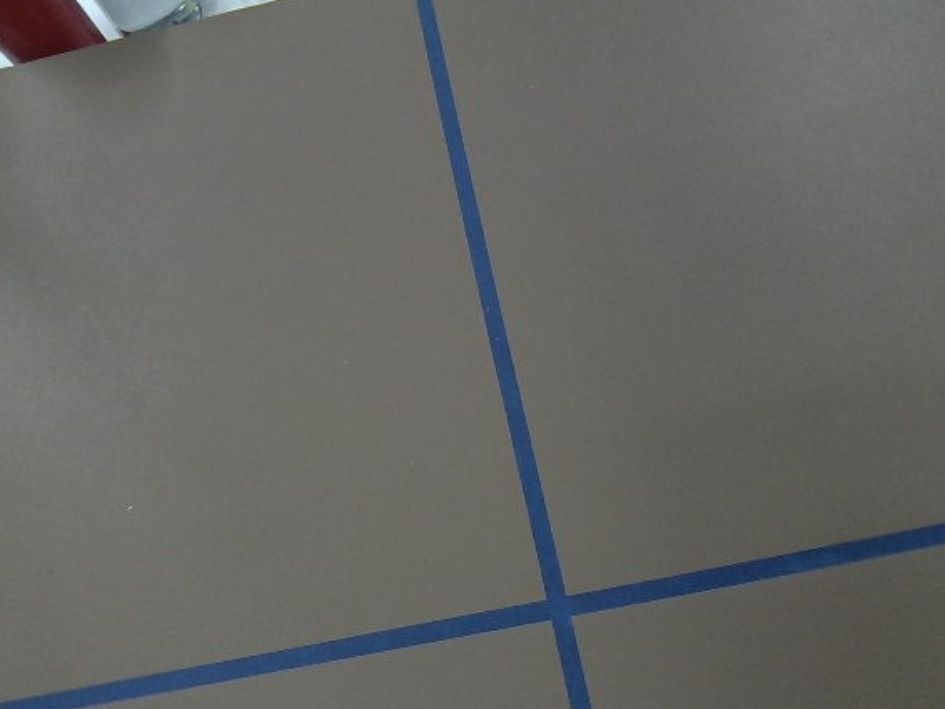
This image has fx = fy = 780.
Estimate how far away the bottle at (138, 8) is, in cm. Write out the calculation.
Actual size ~ 7.5 cm
Edge pixels: (104, 8), (201, 8)
Size in the image = 201 - 104 = 97 px
Distance = focal length * actual size / size in the image = 780 * 7.5 / 97 = 60.3 cm
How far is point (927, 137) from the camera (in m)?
0.433
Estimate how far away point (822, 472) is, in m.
0.396
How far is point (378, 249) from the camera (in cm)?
45.4
